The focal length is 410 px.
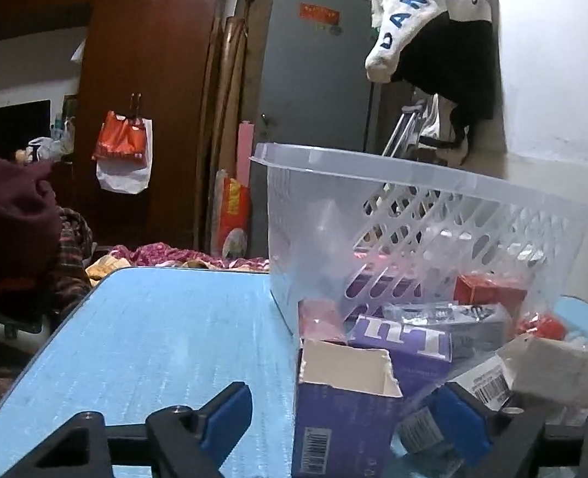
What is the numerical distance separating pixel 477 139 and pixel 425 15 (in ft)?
1.734

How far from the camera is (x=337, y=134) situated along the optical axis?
2.710 metres

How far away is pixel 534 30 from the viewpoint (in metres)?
1.047

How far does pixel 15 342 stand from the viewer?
658mm

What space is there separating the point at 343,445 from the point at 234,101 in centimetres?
266.5

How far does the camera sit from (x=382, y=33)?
3.868 feet

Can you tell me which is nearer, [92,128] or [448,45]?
[448,45]

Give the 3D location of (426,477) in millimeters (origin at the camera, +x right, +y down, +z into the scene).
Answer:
(55, 101, 147)

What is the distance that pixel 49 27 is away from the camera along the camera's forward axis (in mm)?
2219

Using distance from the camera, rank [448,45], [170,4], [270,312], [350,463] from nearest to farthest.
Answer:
[350,463]
[270,312]
[448,45]
[170,4]

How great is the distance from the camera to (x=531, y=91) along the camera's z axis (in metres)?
1.084

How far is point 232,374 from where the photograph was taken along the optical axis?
22.8cm

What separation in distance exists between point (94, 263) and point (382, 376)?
1240mm

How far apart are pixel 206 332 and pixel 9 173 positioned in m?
0.787

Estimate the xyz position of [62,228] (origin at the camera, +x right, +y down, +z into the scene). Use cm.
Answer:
(-52.4, -4.2, 81.9)

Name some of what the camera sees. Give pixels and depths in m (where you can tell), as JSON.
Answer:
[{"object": "blue table", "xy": [169, 335], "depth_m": 0.266}, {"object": "open-topped purple box", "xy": [341, 418], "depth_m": 0.131}, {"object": "clear slotted plastic basket", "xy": [399, 215]}]

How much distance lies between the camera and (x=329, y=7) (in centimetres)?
245.8

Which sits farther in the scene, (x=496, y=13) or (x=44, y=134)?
(x=44, y=134)
